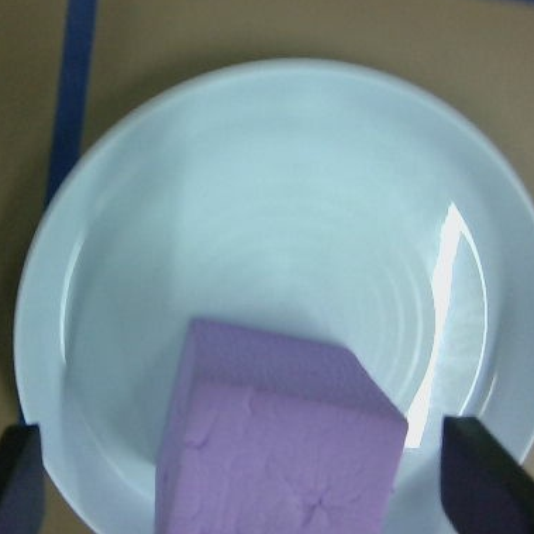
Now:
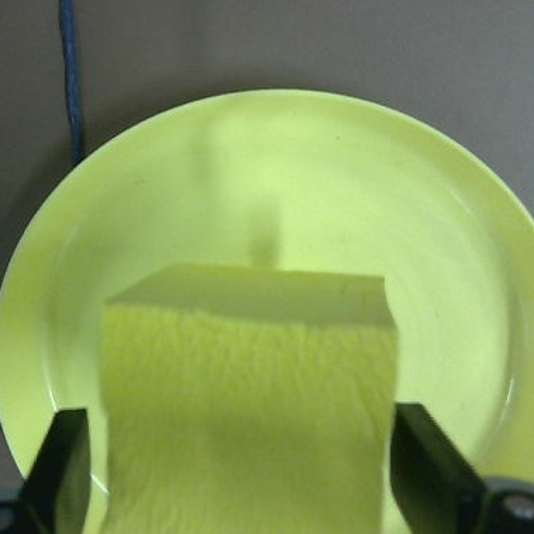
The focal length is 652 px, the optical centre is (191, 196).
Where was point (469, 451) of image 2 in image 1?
on the gripper
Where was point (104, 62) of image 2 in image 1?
out of view
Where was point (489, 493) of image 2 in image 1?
on the gripper
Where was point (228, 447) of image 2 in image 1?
out of view
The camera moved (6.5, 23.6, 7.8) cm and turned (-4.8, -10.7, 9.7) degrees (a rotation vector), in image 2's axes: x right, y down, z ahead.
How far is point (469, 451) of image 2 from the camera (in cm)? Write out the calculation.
In image 1: it moves with the camera, so can't triangulate
Depth by eye ≈ 13.0 cm
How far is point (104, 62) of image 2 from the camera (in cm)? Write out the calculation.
In image 1: out of view, so can't triangulate
Depth by eye ≈ 21.6 cm
